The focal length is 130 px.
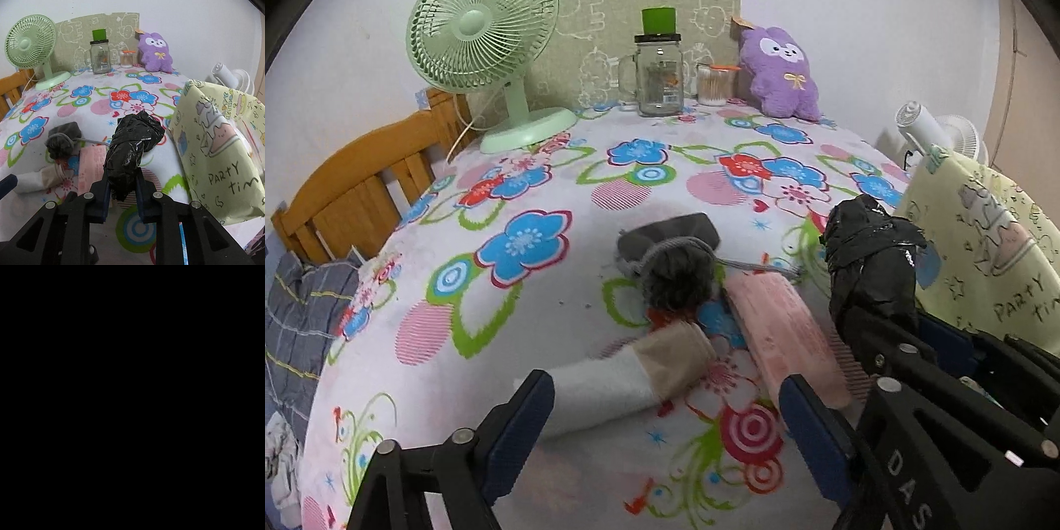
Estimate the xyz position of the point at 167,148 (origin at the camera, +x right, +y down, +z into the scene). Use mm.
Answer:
(54, 24, 188)

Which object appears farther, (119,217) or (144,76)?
(144,76)

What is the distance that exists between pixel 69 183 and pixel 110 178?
83 mm

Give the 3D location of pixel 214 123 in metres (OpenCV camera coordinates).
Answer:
(0.070, -0.009, 0.090)

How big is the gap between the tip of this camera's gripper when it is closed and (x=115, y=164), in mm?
30

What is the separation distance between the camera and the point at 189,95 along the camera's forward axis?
129 mm

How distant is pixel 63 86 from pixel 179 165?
439 mm

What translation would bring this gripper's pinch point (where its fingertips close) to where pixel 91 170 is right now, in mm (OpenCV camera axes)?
(-41, 3, 20)

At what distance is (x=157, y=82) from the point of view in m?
0.381

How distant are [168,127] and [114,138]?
0.357 ft

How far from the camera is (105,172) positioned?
0.344ft

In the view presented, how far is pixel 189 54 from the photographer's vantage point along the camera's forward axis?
561 mm

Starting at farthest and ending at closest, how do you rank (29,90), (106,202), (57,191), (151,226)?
(29,90)
(57,191)
(151,226)
(106,202)

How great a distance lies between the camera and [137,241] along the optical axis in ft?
0.311

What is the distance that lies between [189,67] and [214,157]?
28.15 inches

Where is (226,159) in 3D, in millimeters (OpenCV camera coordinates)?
(72, 19, 74)

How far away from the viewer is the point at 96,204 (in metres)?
0.069

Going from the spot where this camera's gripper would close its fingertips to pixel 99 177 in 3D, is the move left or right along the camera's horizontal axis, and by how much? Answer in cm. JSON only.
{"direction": "left", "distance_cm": 3.0}

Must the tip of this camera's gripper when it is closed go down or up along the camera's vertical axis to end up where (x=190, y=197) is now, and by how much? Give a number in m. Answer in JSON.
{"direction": "down", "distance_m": 0.036}

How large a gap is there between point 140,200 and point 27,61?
506mm

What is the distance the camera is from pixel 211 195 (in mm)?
87

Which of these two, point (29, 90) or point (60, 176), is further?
point (29, 90)

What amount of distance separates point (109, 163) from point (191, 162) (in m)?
0.090

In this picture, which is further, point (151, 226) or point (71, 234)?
point (151, 226)

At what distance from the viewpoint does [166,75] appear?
44.1 cm

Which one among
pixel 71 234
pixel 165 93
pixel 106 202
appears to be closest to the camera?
pixel 71 234

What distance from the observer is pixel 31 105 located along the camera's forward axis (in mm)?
303
